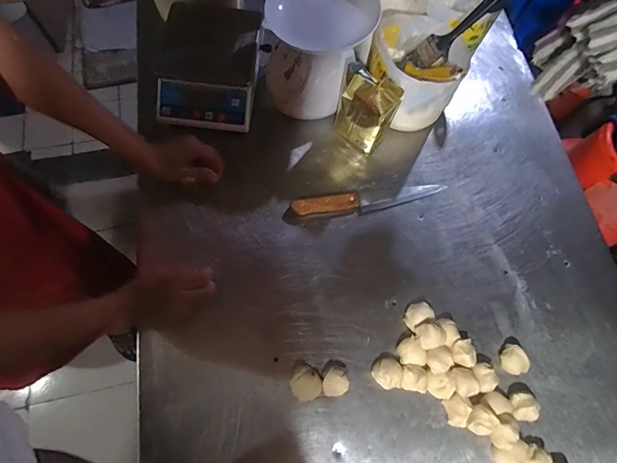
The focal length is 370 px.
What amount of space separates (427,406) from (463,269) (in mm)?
243

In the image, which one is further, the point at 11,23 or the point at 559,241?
the point at 11,23

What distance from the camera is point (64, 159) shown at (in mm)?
1595

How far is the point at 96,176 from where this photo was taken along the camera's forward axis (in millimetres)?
1677

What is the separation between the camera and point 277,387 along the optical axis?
1.961 ft

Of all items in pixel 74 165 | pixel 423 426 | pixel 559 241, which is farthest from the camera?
pixel 74 165

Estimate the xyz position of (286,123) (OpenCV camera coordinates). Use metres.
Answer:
(-0.045, -0.218, 0.755)

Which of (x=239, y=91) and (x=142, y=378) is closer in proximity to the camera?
(x=142, y=378)

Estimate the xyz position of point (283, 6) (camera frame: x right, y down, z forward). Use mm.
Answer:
(-41, -373, 618)

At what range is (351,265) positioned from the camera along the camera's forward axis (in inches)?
26.44

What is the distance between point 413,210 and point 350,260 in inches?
6.27

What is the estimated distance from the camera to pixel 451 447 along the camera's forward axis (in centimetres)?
57.5

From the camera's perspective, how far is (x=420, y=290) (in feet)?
2.151

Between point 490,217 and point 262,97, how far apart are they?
514 millimetres

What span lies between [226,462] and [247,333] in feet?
0.616

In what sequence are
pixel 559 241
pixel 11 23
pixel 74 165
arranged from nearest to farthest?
pixel 559 241, pixel 11 23, pixel 74 165

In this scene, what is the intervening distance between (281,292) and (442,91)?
448 millimetres

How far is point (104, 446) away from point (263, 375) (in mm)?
1088

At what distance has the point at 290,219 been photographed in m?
0.695

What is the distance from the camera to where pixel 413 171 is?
0.737 m

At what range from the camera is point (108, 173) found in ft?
5.524

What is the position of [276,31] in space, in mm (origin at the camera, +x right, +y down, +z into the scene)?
(-54, -331, 617)
